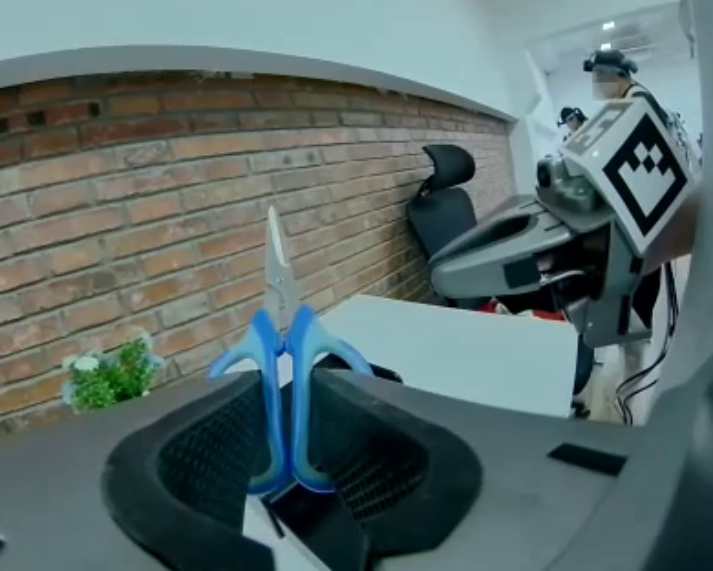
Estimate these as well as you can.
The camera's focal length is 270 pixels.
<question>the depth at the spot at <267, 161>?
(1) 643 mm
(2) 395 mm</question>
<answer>1</answer>
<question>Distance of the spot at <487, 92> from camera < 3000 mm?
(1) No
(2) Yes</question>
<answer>2</answer>
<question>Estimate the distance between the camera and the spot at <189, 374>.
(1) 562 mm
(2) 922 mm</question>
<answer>1</answer>
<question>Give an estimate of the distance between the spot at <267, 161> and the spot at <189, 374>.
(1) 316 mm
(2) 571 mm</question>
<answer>2</answer>
